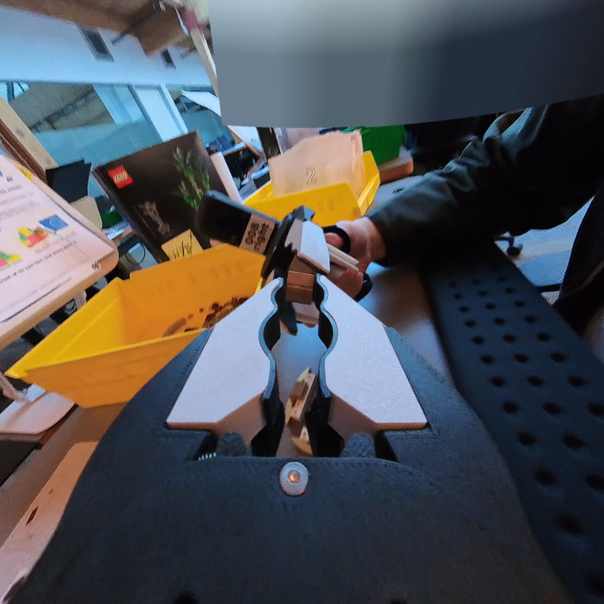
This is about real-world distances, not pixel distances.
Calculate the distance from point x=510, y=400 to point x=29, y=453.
~547 mm
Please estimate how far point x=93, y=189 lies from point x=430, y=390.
~5401 mm
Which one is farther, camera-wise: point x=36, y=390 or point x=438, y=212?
point x=36, y=390
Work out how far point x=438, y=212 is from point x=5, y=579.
~570 mm
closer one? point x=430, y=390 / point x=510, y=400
point x=430, y=390
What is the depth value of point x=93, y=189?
~3960 mm
